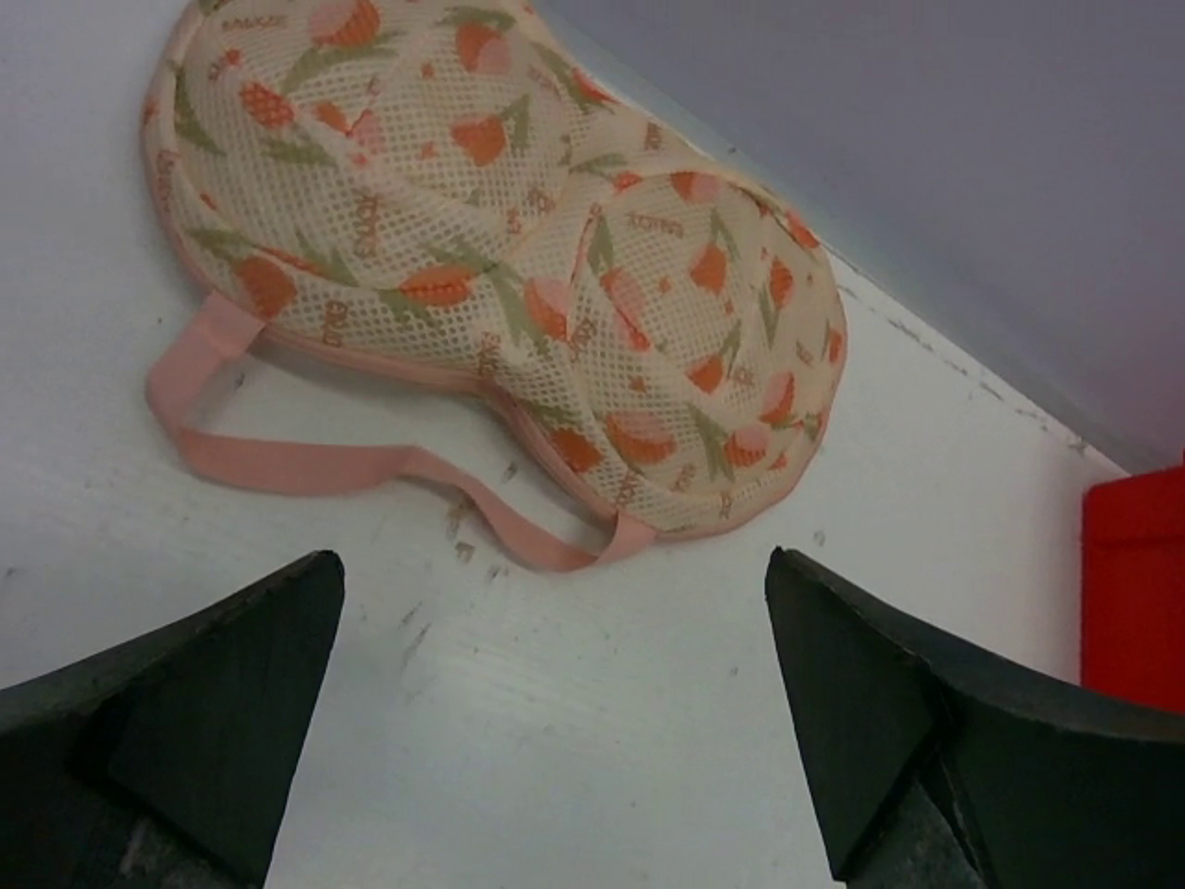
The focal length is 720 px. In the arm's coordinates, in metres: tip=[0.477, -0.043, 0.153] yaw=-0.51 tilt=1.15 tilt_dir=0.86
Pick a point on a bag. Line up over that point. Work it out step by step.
Bag: at (400, 193)
Where the gripper would land: (428, 603)
Gap right in the picture ≈ -0.028 m
Gap up in the picture ≈ 0.131 m
Picture right, in the arm's axes = (cos(yaw), sin(yaw)) = (cos(-0.51), sin(-0.51)) = (0.873, -0.488)
Picture up, in the arm's axes = (-sin(yaw), cos(yaw)) = (0.488, 0.873)
Move = gap right × picture right + gap up × picture up = -0.028 × (0.873, -0.488) + 0.131 × (0.488, 0.873) = (0.039, 0.128) m
Goal = tip + move = (0.477, -0.043) + (0.039, 0.128) = (0.516, 0.085) m
Distance to move = √(0.039² + 0.128²) = 0.134 m
Lined up before moving (within 0.02 m)? 0.134 ≥ 0.02, so no
